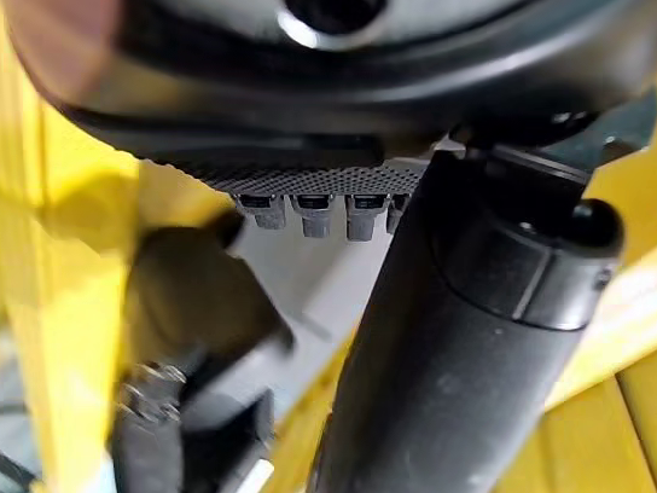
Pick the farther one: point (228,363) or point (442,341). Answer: Point (228,363).
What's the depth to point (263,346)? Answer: Approx. 11.4 inches.
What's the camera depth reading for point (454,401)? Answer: Approx. 2.6 inches.
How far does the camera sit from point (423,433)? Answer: Approx. 2.8 inches.
